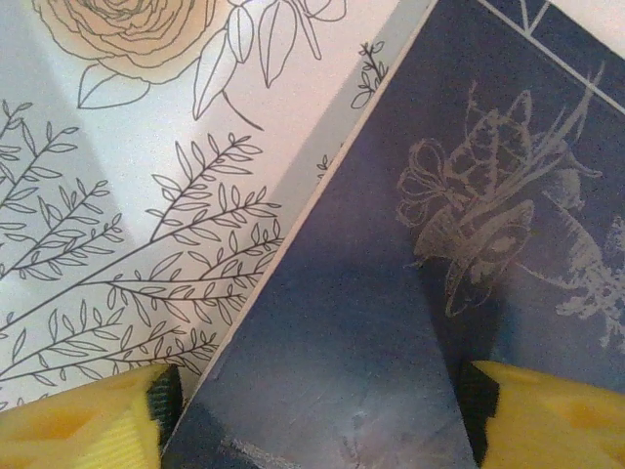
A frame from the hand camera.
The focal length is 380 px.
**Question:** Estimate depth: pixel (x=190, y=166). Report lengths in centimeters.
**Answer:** Pixel (x=190, y=166) sits 8.6 cm from the camera.

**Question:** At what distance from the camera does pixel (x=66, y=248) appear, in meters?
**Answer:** The camera is separated from pixel (x=66, y=248) by 0.088 m.

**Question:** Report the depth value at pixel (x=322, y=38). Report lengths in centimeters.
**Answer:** In this image, the depth of pixel (x=322, y=38) is roughly 8.2 cm.

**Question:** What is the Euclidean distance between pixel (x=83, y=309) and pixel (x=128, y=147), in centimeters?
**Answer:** The Euclidean distance from pixel (x=83, y=309) to pixel (x=128, y=147) measures 4.0 cm.

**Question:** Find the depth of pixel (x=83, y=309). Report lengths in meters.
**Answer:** Relative to the camera, pixel (x=83, y=309) sits at a depth of 0.091 m.

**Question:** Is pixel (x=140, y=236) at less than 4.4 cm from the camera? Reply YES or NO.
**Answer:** NO

